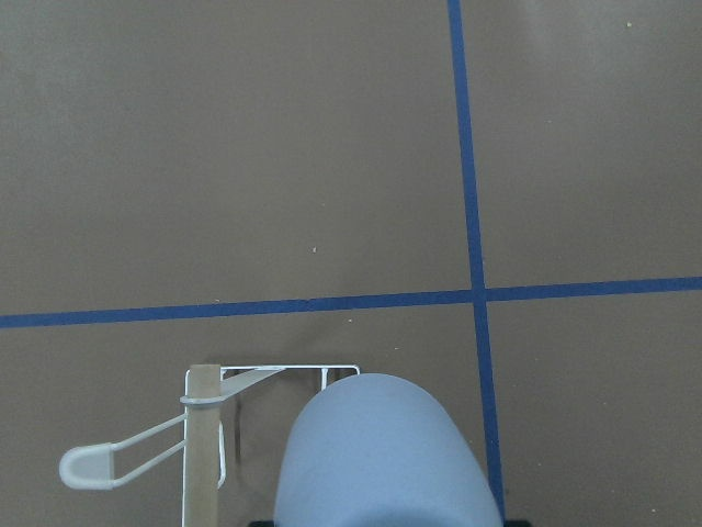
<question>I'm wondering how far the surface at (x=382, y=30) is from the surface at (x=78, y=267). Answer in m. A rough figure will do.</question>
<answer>Approx. 0.32 m.</answer>
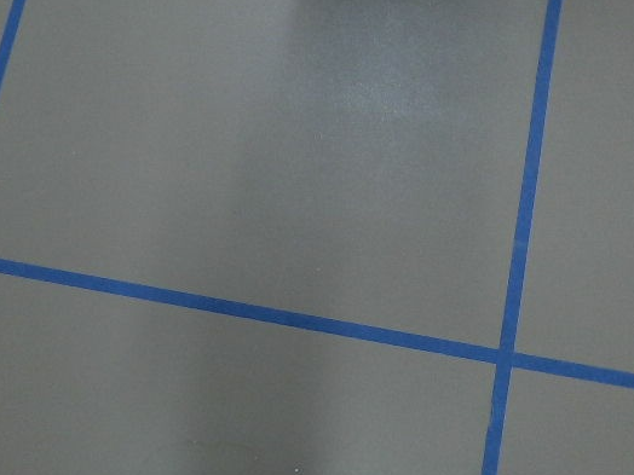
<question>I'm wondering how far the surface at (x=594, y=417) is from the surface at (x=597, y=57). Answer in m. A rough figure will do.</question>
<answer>Approx. 0.25 m.</answer>
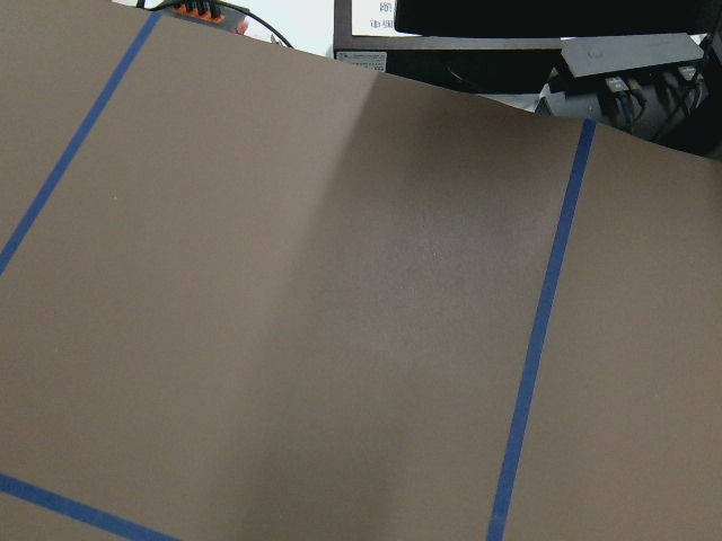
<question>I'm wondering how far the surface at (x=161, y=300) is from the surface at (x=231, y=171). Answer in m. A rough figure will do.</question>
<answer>Approx. 0.12 m.</answer>
